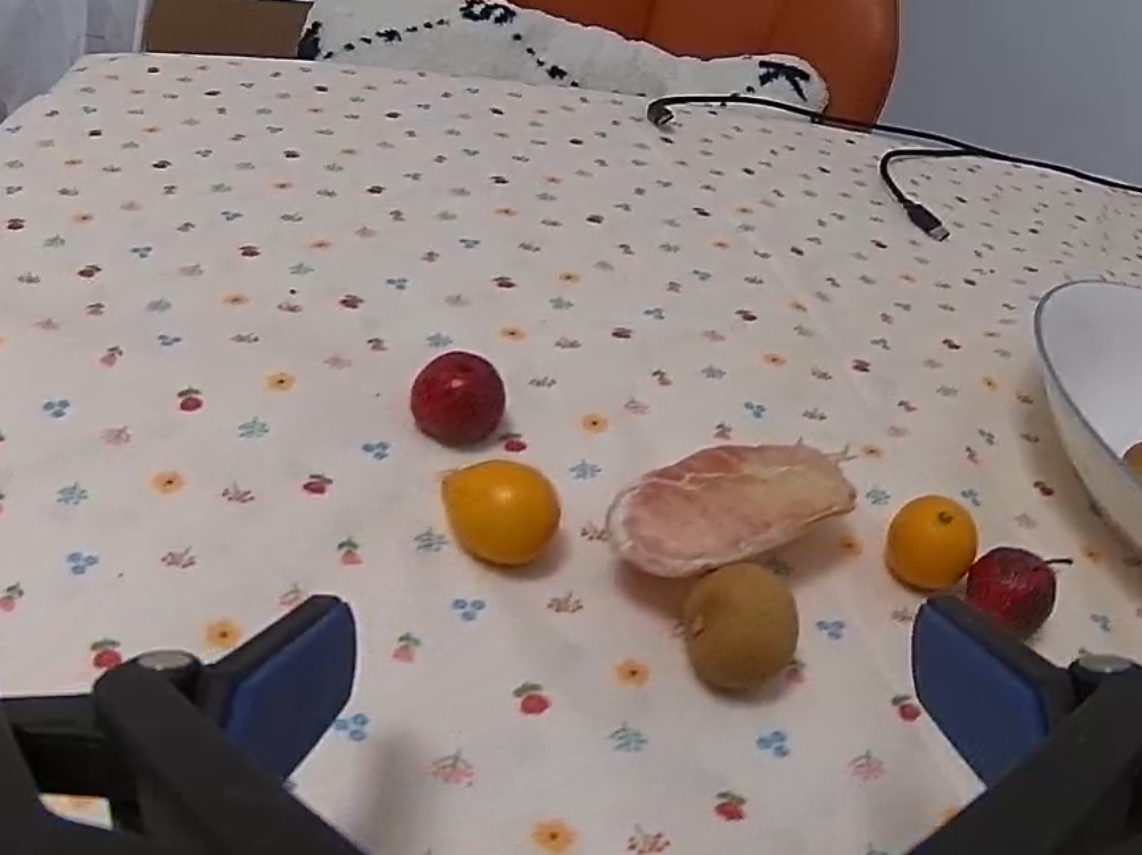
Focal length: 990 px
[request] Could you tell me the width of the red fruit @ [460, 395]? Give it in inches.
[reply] The real width of the red fruit @ [460, 395] is roughly 1.0 in.
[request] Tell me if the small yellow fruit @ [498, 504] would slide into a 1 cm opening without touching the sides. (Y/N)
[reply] N.
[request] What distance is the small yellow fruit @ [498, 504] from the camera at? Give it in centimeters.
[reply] In camera coordinates, the small yellow fruit @ [498, 504] has a depth of 22.6 cm.
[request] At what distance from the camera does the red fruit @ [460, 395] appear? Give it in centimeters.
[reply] The red fruit @ [460, 395] is at a depth of 25.9 cm.
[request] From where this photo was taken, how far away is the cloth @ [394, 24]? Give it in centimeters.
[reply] The cloth @ [394, 24] has a depth from the camera of 82.4 cm.
